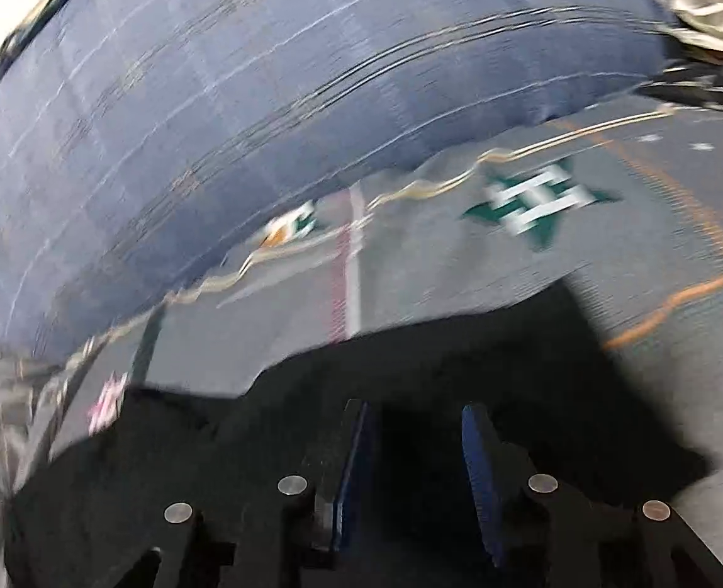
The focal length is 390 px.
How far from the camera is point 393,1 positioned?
311 mm

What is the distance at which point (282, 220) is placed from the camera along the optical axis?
0.414m

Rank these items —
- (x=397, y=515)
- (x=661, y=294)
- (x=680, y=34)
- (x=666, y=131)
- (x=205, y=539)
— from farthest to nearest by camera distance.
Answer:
1. (x=680, y=34)
2. (x=666, y=131)
3. (x=661, y=294)
4. (x=397, y=515)
5. (x=205, y=539)

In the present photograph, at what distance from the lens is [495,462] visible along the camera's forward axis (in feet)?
0.267

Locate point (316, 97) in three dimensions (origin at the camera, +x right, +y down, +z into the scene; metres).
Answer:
(-0.050, -0.198, 0.356)

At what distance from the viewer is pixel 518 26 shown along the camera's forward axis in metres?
0.318

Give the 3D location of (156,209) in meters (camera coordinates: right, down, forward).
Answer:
(-0.239, -0.098, 0.398)

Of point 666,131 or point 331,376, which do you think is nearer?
point 331,376

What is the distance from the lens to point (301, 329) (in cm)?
26.2

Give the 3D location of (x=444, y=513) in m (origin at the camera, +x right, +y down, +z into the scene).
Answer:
(0.027, 0.075, 0.116)

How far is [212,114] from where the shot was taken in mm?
359

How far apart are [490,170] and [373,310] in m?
0.156

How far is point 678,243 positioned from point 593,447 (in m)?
0.145

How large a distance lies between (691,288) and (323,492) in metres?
0.202

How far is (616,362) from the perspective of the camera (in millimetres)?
151

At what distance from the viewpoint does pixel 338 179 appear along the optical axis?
0.403m

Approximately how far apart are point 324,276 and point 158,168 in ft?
0.840

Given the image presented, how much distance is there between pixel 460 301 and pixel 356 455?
0.143m

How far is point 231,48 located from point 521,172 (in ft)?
1.030

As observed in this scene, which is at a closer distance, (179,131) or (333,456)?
(333,456)

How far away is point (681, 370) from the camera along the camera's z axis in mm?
131

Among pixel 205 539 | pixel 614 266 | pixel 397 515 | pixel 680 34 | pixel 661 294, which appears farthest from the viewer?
pixel 680 34

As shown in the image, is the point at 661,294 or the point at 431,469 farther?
the point at 661,294
